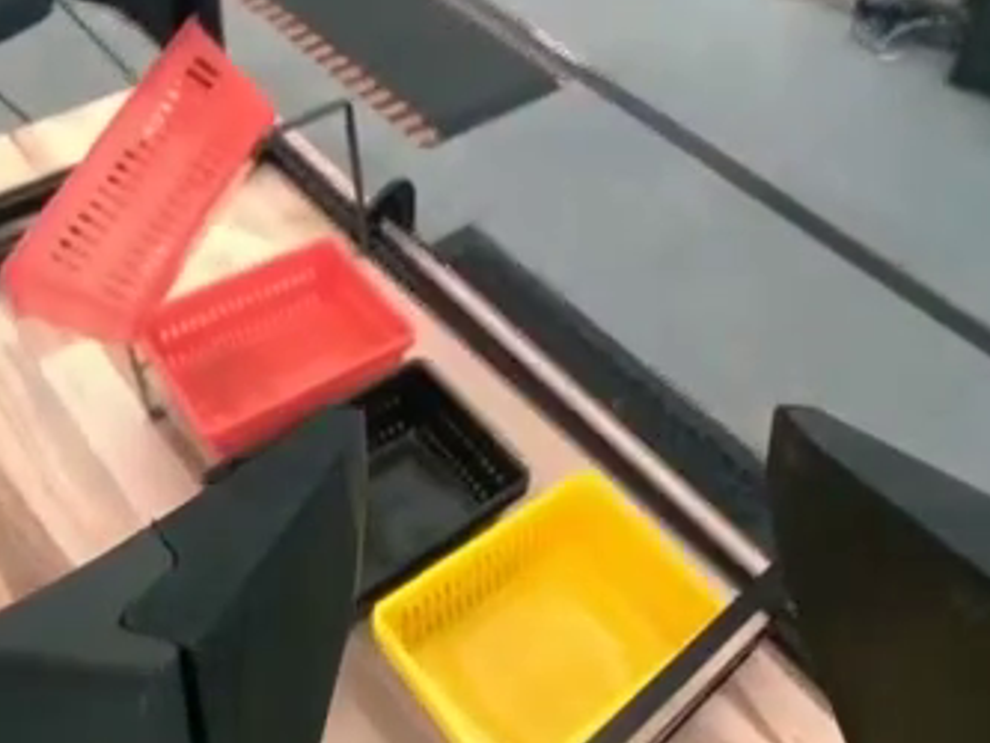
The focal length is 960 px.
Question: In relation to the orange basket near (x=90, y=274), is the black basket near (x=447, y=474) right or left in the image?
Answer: right

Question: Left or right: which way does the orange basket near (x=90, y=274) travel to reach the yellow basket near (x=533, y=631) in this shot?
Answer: right

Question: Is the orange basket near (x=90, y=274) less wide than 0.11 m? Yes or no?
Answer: yes

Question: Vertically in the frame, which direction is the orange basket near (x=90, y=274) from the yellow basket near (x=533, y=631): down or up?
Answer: up

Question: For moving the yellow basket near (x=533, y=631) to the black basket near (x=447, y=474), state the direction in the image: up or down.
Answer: up

